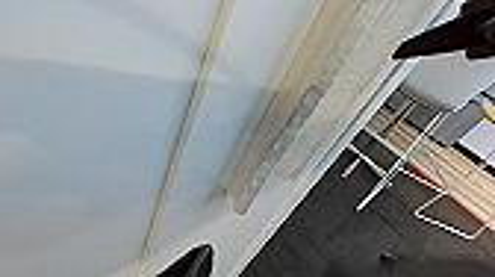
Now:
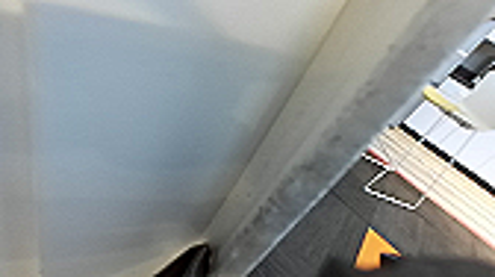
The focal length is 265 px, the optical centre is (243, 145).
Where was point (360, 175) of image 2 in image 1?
[411, 198]
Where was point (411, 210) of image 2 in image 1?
[468, 240]
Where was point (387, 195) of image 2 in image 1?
[440, 222]
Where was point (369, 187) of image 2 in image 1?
[421, 212]
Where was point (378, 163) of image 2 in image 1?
[432, 187]
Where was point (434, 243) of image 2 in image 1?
out of view
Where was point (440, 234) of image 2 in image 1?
out of view
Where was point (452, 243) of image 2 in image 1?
out of view
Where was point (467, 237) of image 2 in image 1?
out of view
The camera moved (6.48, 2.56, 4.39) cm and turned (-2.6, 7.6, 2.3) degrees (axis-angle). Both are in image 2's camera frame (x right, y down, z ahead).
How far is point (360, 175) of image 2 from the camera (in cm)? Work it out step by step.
Same point in image 1: (411, 198)
Lens distortion: small
With the camera's turn undone = (411, 198) rotated by (2.6, -7.6, -2.3) degrees = (366, 177)
Parallax in x = 366 − 360 = 6 px, too small to triangulate
Depth ≈ 220.7 cm
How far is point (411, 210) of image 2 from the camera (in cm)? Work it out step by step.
Same point in image 1: (468, 240)
Lens distortion: small
With the camera's turn undone = (468, 240) rotated by (2.6, -7.6, -2.3) degrees = (414, 211)
Parallax in x = 414 − 411 = 3 px, too small to triangulate
Depth ≈ 212.7 cm
